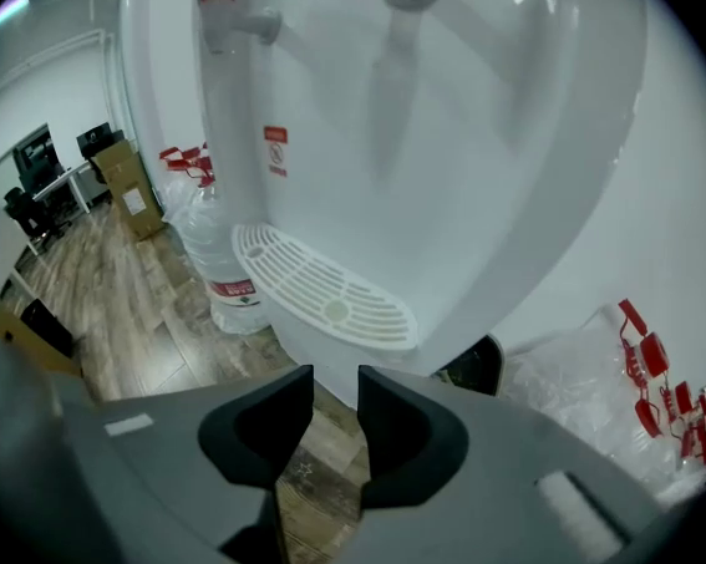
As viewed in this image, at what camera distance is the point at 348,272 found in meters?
0.17

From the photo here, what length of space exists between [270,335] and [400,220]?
1.979 ft

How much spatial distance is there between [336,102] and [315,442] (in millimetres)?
620

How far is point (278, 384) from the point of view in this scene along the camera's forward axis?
81 mm

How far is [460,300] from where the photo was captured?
104mm

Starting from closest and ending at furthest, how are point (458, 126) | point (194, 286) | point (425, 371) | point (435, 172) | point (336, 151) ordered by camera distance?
1. point (458, 126)
2. point (435, 172)
3. point (336, 151)
4. point (425, 371)
5. point (194, 286)

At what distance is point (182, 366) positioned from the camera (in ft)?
1.49

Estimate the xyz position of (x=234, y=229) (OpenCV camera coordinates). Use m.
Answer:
(-0.153, -0.068, 0.212)

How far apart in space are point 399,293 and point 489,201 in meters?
0.09

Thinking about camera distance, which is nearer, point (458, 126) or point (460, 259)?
point (458, 126)

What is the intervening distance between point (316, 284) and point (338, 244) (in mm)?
40

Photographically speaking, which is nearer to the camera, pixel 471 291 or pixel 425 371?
pixel 471 291

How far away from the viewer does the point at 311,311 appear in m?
0.15

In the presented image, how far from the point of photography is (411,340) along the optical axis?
0.453ft

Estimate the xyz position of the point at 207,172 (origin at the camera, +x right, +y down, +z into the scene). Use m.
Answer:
(-0.296, -0.224, 0.285)

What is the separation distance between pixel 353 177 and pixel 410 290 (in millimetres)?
91

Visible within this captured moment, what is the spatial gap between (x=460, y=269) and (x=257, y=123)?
0.670ft

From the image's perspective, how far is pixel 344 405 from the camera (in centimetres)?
47.2

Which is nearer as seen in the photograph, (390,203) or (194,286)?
(390,203)

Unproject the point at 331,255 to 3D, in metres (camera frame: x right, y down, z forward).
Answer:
(-0.020, -0.025, 0.178)

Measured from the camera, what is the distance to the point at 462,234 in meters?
0.09

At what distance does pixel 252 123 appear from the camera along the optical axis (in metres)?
0.13

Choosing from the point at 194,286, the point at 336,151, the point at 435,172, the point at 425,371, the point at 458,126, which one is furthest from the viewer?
the point at 194,286
